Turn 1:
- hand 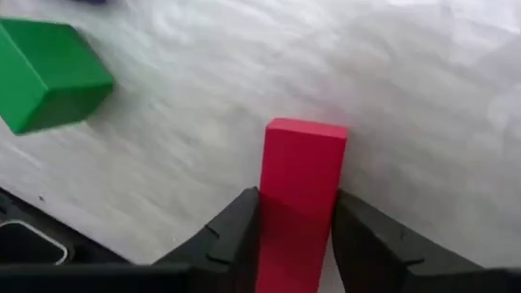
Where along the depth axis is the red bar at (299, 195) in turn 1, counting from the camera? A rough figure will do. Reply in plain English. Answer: 9 centimetres from the camera.
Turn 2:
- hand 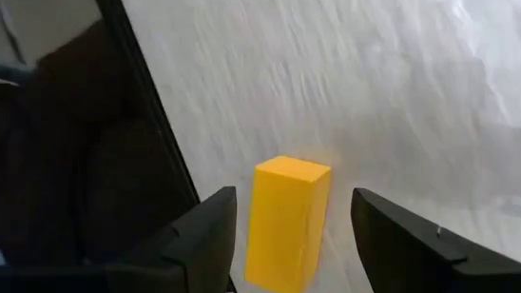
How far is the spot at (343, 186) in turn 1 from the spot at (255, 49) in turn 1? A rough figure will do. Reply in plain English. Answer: Just about 5 centimetres.
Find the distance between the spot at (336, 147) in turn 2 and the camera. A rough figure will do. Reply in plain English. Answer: The depth is 16 centimetres.
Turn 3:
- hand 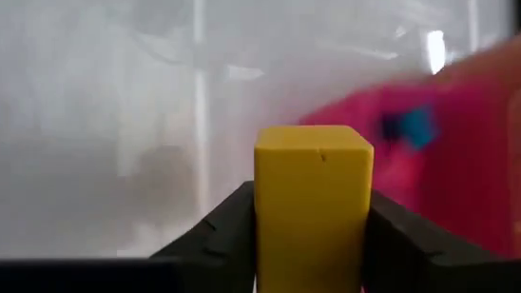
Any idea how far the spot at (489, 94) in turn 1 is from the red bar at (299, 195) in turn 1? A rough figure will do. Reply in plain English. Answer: Just about 6 centimetres.
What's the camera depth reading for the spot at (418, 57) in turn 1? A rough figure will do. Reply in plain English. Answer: It's roughly 8 centimetres from the lens.
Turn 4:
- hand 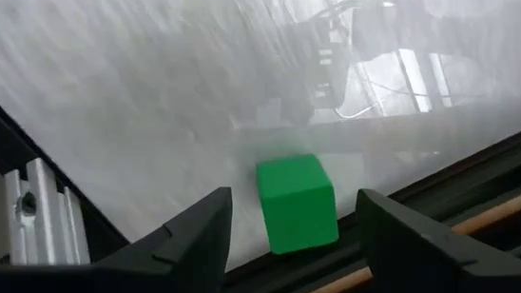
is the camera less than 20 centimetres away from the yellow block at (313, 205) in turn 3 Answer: Yes.
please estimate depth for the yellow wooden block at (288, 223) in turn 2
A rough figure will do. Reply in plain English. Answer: Close to 14 centimetres.
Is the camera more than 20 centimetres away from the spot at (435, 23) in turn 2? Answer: No.
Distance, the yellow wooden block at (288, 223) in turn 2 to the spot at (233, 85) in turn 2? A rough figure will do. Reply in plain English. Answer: Estimated: 9 centimetres.
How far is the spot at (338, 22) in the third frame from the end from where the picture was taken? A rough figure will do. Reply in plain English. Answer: About 15 centimetres from the camera.
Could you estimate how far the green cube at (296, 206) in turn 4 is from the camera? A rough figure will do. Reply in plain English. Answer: Roughly 13 centimetres from the viewpoint.
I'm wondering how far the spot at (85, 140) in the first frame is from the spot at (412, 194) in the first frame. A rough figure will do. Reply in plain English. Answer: 13 centimetres or so.
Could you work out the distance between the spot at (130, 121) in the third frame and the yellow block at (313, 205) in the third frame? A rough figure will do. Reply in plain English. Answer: My estimate is 12 centimetres.
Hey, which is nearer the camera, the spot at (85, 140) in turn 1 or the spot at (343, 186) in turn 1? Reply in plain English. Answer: The spot at (343, 186) in turn 1 is the nearer one.
